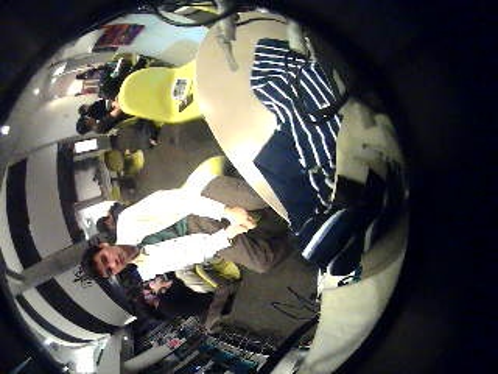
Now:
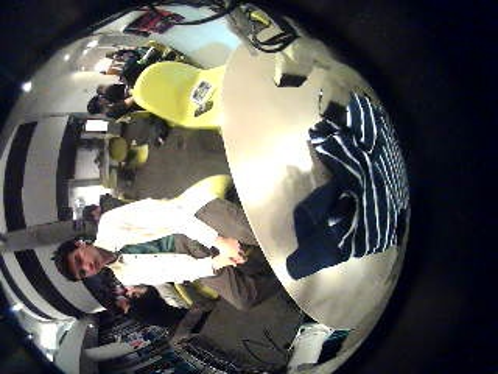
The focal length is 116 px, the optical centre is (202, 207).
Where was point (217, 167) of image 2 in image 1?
[210, 152]
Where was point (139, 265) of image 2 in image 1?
[161, 253]
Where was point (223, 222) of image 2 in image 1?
[227, 194]
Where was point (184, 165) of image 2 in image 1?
[180, 159]
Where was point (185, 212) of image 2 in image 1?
[192, 194]
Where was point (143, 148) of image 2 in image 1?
[138, 154]
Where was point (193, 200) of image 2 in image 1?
[196, 182]
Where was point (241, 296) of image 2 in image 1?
[260, 260]
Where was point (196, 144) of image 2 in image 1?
[187, 136]
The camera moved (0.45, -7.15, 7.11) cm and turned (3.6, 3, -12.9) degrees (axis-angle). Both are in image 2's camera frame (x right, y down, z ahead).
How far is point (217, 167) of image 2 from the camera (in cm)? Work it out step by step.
Match in image 1: (210, 152)
Lens distortion: small
With the camera's turn undone = (210, 152) rotated by (-3.6, -3, 12.9) degrees = (215, 163)
Shift in y = 163 - 167 = -4 px, too small to triangulate
Estimated depth ~ 116.0 cm
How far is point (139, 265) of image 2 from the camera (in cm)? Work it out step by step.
Match in image 1: (161, 253)
Lens distortion: too large to triangulate
Estimated depth ~ 51.6 cm
